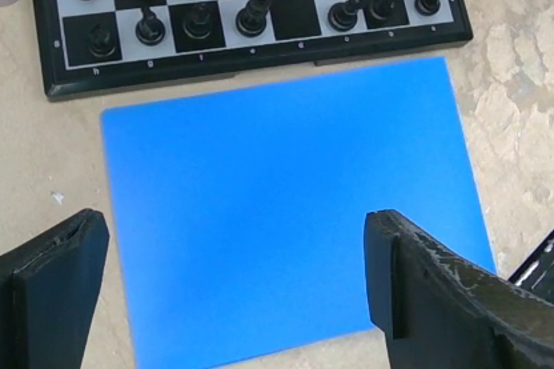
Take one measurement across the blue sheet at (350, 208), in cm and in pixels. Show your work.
Actual span ≈ 22.5 cm
Endpoints: (119, 248), (475, 187)
Apparent span = √((475 - 119)² + (248 - 187)²) = 361 px
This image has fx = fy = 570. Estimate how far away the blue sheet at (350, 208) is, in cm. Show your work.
Depth = focal length · actual span / apparent span = 570 · 22.5 / 361 = 35.5 cm
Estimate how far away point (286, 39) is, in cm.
36.4
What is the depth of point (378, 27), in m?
0.379
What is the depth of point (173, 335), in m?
0.326
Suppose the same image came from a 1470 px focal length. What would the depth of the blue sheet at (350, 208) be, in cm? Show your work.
Depth = focal length · actual span / apparent span = 1470 · 22.5 / 361 = 91.6 cm
